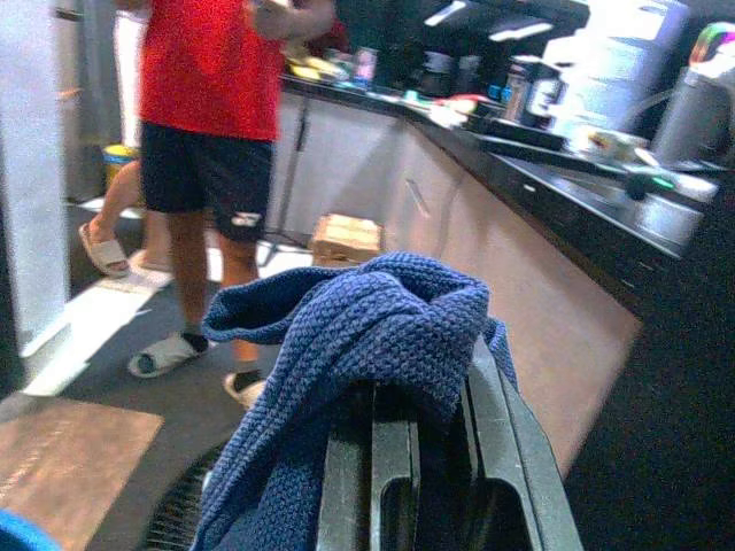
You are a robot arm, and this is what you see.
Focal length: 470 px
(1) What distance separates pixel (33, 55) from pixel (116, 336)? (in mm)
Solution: About 750 mm
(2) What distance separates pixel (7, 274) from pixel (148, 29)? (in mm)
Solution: About 607 mm
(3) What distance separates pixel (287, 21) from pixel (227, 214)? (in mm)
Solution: About 439 mm
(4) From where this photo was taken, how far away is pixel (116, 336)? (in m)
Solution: About 1.339 m
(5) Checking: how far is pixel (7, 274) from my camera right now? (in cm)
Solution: About 98.3 cm
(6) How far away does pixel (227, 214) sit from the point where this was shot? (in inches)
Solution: About 42.9 in
